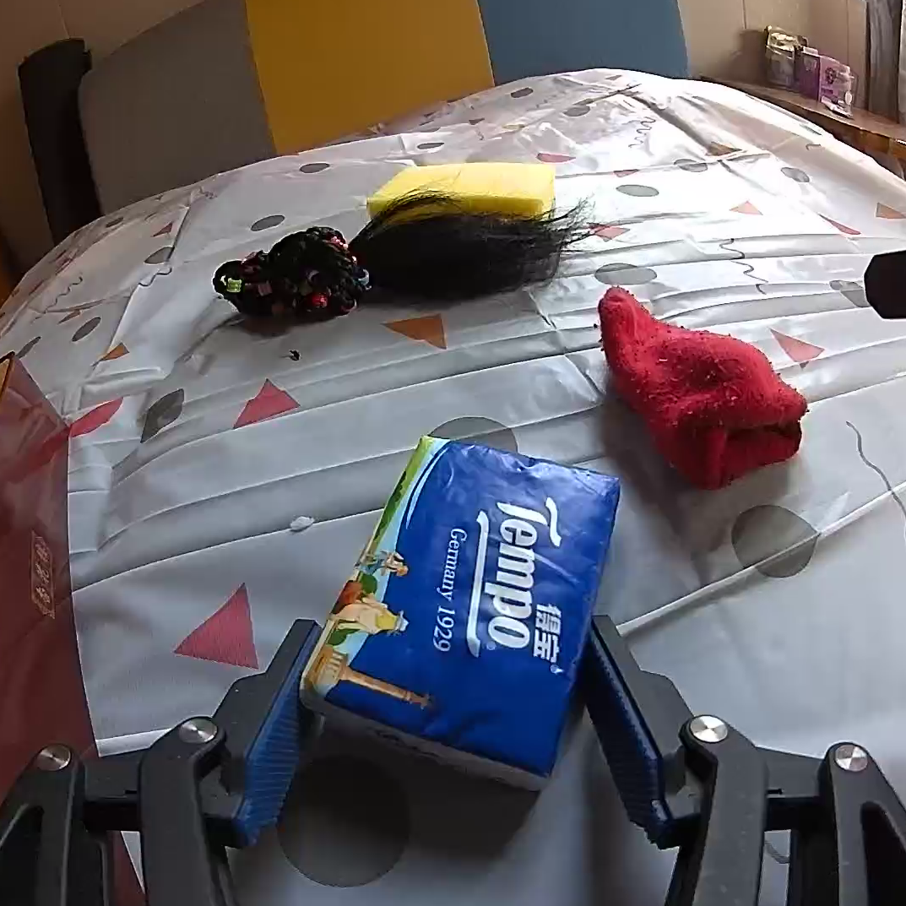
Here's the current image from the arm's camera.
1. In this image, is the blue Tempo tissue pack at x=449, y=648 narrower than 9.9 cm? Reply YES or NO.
YES
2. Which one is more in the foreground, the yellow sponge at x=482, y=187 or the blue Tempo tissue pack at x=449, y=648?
Going with the blue Tempo tissue pack.
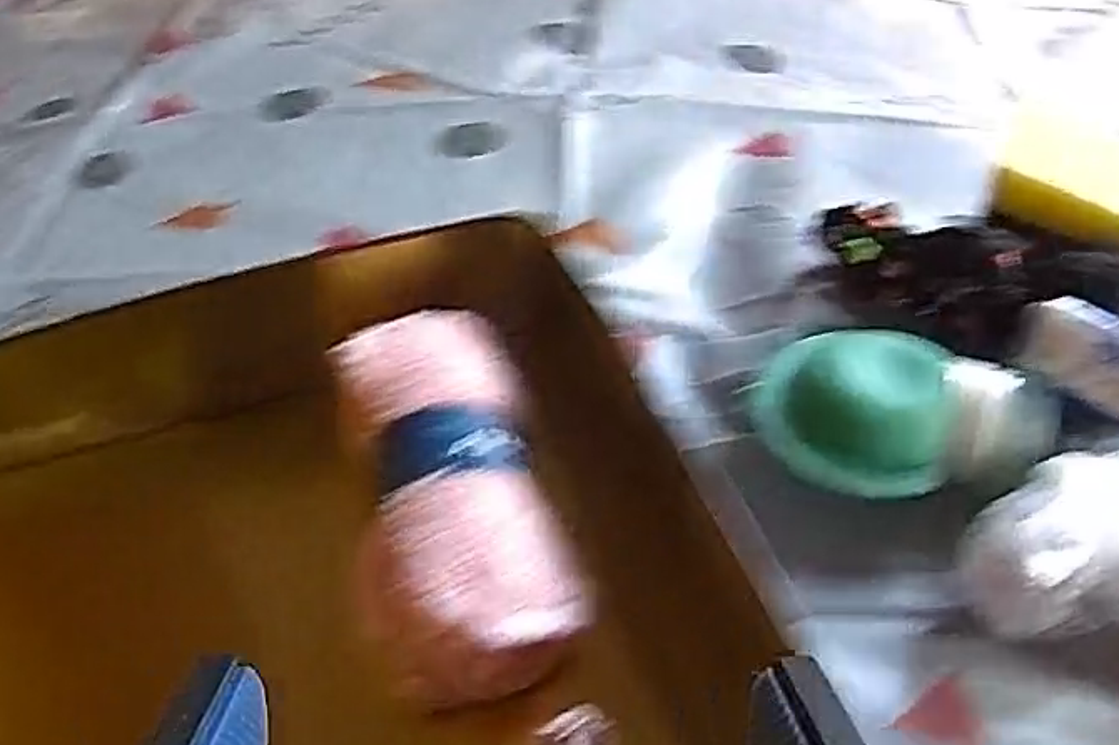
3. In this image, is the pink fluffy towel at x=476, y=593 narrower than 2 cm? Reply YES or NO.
NO
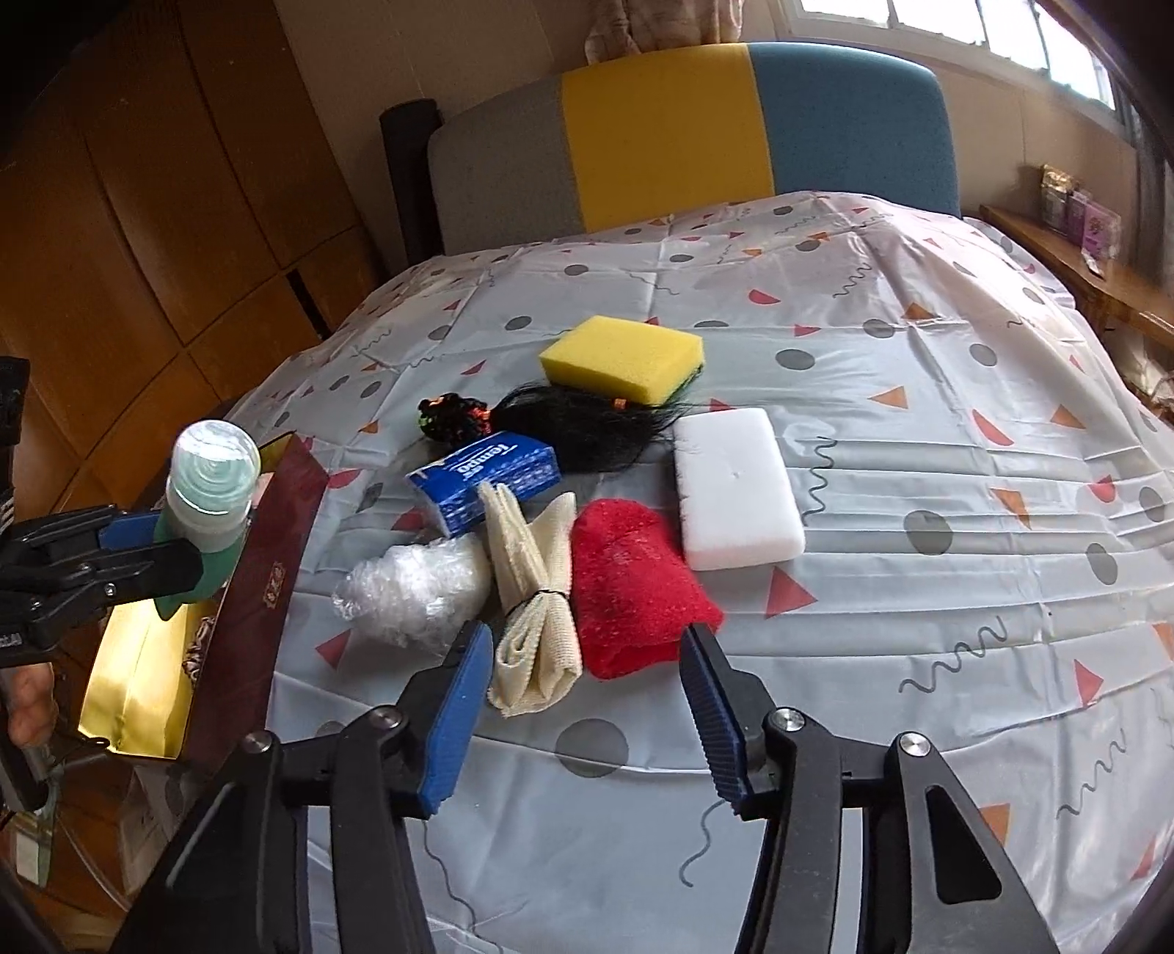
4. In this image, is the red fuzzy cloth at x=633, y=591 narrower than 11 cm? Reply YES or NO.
YES
